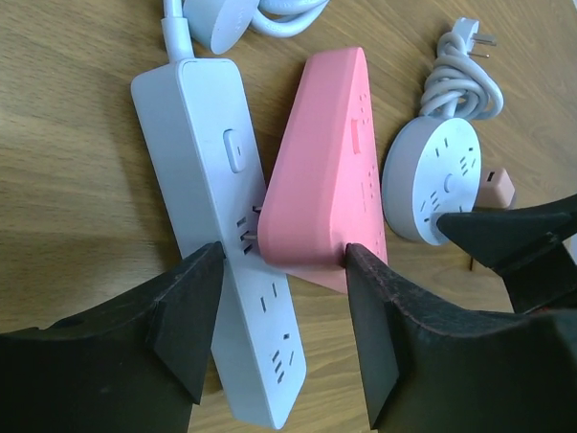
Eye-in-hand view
The side offset from the fingertips to the pink triangular socket block works out to 15 mm right.
To grasp the white power strip near (190, 102), the jaws have to slide left.
For the fingertips to be even with the white power strip near (190, 102), the arm must advance 35 mm.
